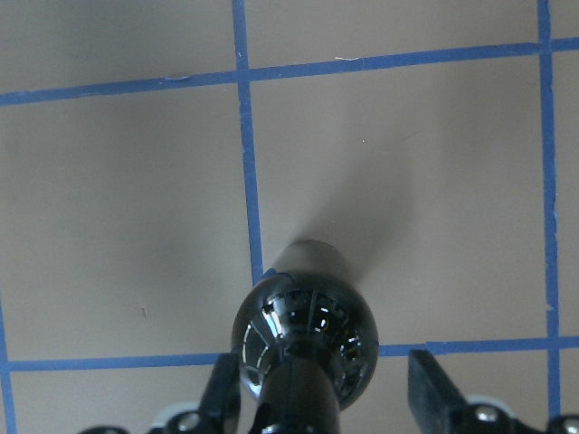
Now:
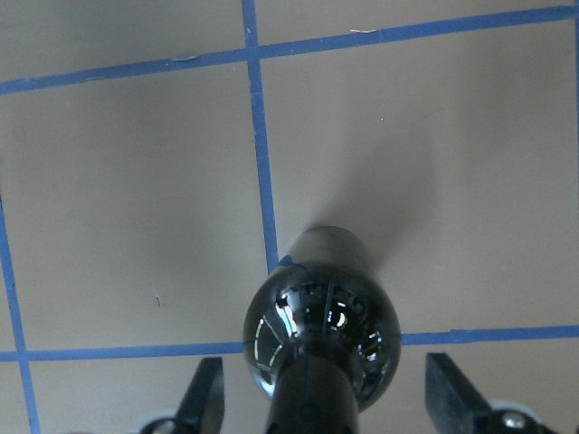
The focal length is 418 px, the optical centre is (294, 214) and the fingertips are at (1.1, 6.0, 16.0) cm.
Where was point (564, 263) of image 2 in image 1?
[532, 279]
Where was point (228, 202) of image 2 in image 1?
[216, 216]
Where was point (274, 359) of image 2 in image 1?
[261, 360]
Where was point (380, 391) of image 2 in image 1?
[358, 392]
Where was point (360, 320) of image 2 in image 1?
[341, 324]
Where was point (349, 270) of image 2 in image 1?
[332, 278]
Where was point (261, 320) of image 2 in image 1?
[249, 325]
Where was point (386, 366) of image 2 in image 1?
[364, 369]
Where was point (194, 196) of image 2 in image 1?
[183, 210]
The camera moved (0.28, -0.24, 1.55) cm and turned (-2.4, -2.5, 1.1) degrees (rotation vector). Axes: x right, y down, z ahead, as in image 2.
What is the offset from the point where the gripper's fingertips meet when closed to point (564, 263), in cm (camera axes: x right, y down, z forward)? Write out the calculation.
In image 1: (532, 279)
Lens distortion: small
With the camera's turn undone = (532, 279) rotated by (2.4, 2.5, -1.1) degrees = (556, 258)
Disparity in x = 556 - 564 = -8 px, too small to triangulate
Depth: about 31.8 cm
Right of the camera = (x - centre x) * depth / focal length = (564 - 294) * 31.8 / 418 = 20.5 cm
Down from the camera = (y - centre y) * depth / focal length = (263 - 214) * 31.8 / 418 = 3.7 cm
From the fingertips = (right, down, depth) - fingertips = (20.5, 3.7, 31.8) - (1.1, 6.0, 16.0) = (19.4, -2.3, 15.8) cm
Would closing now pinch that exact spot? no
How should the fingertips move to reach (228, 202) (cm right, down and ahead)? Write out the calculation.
In image 1: (216, 216)
Lens distortion: small
With the camera's turn undone = (216, 216) rotated by (2.4, 2.5, -1.1) degrees = (235, 200)
Disparity in x = 235 - 228 = 7 px, too small to triangulate
Depth: about 34.3 cm
Right of the camera = (x - centre x) * depth / focal length = (228 - 294) * 34.3 / 418 = -5.4 cm
Down from the camera = (y - centre y) * depth / focal length = (202 - 214) * 34.3 / 418 = -1.0 cm
From the fingertips = (right, down, depth) - fingertips = (-5.4, -1.0, 34.3) - (1.1, 6.0, 16.0) = (-6.5, -7.0, 18.3) cm
Would closing now pinch that exact spot? no
